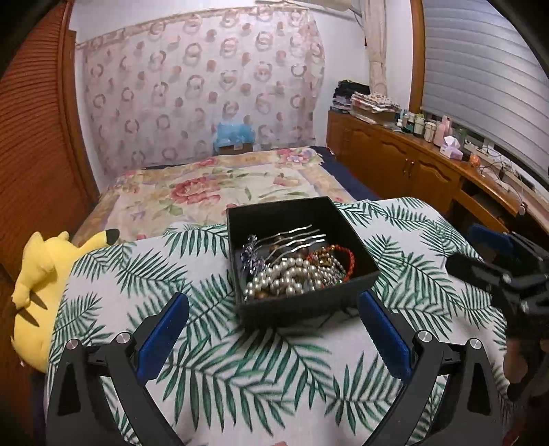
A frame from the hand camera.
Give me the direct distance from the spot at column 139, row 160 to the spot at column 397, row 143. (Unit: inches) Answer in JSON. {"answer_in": 87.0}
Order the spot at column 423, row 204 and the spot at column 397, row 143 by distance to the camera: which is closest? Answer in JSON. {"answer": "spot at column 423, row 204"}
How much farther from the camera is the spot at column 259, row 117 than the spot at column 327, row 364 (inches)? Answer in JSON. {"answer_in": 63.6}
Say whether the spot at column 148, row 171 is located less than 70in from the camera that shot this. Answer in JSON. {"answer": true}
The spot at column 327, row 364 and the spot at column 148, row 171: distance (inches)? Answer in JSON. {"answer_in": 54.8}
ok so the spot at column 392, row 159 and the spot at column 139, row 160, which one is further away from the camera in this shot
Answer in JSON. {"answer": "spot at column 139, row 160"}
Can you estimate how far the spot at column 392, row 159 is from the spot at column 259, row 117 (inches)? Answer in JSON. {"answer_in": 48.6}
